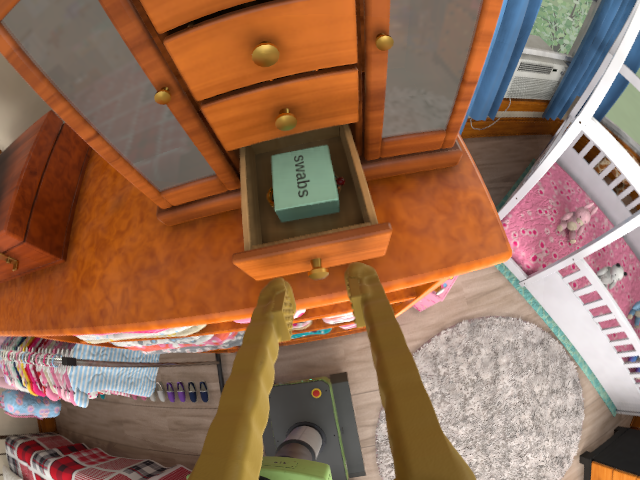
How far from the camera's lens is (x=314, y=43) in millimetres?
129

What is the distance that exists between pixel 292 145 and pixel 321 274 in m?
0.126

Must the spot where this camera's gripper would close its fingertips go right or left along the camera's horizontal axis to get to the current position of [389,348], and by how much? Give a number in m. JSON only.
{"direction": "right", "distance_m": 0.023}

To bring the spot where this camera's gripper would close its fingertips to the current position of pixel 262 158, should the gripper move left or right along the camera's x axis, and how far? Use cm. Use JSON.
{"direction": "left", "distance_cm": 5.1}

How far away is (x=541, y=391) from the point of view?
1229 mm

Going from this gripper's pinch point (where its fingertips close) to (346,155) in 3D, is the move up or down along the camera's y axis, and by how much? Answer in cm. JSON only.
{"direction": "up", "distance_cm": 10.2}

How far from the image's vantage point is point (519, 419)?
1189mm

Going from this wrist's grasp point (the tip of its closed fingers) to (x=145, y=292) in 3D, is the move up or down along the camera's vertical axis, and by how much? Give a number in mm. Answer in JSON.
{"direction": "down", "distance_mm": 23}

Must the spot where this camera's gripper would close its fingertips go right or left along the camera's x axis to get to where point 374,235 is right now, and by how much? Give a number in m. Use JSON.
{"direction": "right", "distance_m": 0.032}

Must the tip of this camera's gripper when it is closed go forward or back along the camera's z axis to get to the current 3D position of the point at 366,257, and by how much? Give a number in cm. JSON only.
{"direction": "forward", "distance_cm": 3.4}

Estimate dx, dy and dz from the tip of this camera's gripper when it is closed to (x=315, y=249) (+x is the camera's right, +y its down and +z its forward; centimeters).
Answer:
(-0.3, -2.5, 0.1)

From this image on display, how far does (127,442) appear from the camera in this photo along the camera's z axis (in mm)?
1379

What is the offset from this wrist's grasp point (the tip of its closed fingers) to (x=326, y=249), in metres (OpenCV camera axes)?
(0.004, -0.025, 0.004)

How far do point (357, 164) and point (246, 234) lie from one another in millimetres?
90

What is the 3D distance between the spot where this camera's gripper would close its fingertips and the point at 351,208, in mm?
76

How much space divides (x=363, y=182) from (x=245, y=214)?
0.083m

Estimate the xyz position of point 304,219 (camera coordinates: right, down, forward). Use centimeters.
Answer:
(-1.2, -1.6, 21.9)

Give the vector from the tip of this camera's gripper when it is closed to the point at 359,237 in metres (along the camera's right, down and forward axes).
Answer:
(0.023, -0.032, -0.003)

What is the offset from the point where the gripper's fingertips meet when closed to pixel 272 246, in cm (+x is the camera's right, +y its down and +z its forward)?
(-2.9, -2.7, 0.1)

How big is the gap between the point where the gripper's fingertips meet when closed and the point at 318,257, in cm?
2.5
